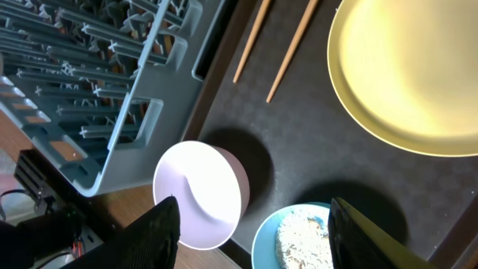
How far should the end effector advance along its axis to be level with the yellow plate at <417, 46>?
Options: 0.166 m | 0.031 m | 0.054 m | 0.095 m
0.166 m
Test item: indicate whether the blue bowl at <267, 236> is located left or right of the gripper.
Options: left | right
right
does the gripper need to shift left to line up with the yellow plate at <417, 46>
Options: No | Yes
No
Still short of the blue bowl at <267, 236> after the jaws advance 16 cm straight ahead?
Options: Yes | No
No
